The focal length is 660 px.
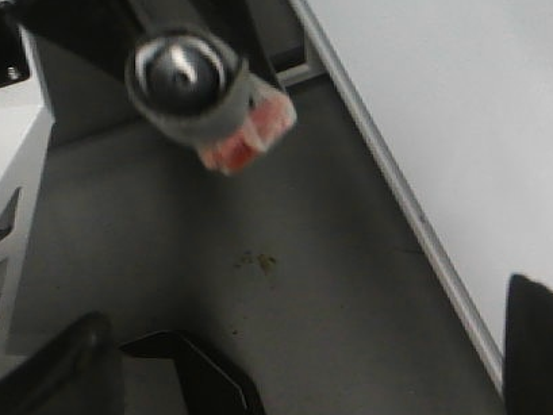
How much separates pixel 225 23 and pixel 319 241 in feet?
3.546

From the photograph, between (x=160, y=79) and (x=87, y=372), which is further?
(x=160, y=79)

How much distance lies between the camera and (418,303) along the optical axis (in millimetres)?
1185

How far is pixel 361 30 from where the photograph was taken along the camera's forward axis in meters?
0.551

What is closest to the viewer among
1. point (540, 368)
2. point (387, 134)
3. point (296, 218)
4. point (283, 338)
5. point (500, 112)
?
point (540, 368)

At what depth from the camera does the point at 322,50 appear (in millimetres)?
593

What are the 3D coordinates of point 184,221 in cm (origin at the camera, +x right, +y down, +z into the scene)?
(-17.8, 2.6, 130.3)

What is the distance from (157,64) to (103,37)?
0.158ft

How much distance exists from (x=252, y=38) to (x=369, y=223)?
1.082 m

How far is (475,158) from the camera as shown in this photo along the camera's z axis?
46.6cm

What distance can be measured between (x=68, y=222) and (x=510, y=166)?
105.0 cm

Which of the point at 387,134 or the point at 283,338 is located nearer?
the point at 387,134

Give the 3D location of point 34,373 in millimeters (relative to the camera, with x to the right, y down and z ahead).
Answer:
(-32, 22, 92)

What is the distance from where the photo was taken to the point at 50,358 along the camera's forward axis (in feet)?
0.313

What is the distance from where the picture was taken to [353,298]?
3.951 feet

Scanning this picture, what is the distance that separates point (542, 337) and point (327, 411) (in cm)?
107.8

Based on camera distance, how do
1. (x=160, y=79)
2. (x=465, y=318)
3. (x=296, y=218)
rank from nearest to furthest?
(x=160, y=79)
(x=465, y=318)
(x=296, y=218)

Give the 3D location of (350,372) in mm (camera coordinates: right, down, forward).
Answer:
(127, 280, 1149)

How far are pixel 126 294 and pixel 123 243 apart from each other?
100 mm

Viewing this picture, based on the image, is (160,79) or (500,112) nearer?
(160,79)

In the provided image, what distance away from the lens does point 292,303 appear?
1.213 m

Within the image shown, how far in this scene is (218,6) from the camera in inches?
7.22

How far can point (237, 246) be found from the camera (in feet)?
4.167
